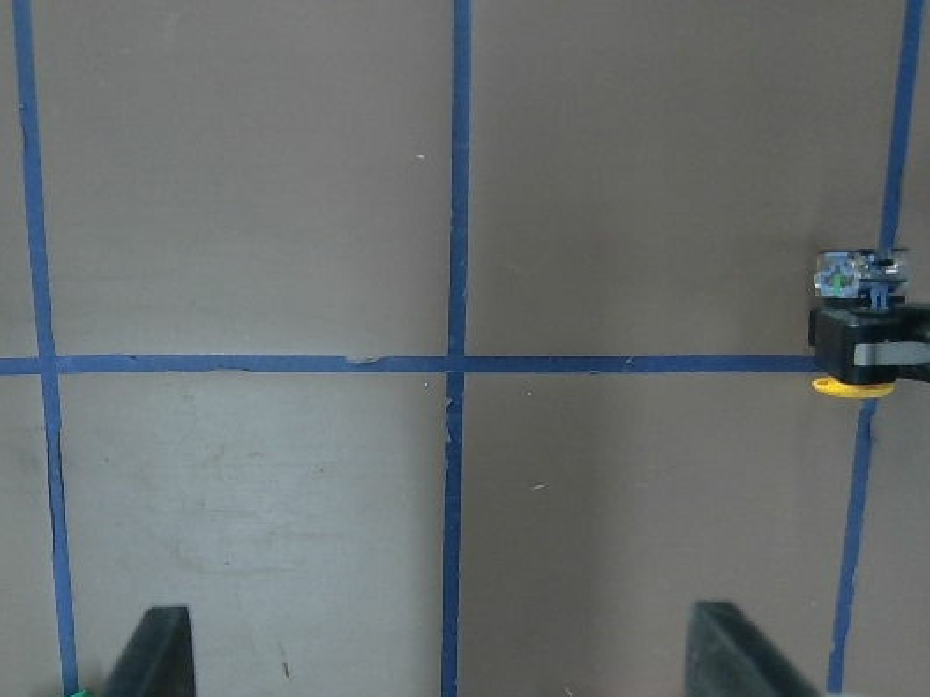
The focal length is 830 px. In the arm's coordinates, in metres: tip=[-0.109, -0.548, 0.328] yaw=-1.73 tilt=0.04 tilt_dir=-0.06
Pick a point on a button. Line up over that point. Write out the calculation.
Button: pixel (856, 344)
Where the gripper would land: (414, 395)
Error right in the picture ≈ 0.226 m
Error up in the picture ≈ 0.029 m
Picture right, in the arm's axes = (cos(yaw), sin(yaw)) = (cos(-1.73), sin(-1.73)) = (-0.159, -0.987)
Picture up, in the arm's axes = (-sin(yaw), cos(yaw)) = (0.987, -0.159)
Move = error right × picture right + error up × picture up = 0.226 × (-0.159, -0.987) + 0.029 × (0.987, -0.159) = (-0.007, -0.228) m
Goal = tip + move = (-0.109, -0.548) + (-0.007, -0.228) = (-0.116, -0.776) m
Distance to move = √((-0.007)² + (-0.228)²) = 0.228 m
Lined up to begin with (within 0.02 m)? 0.228 ≥ 0.02, so no
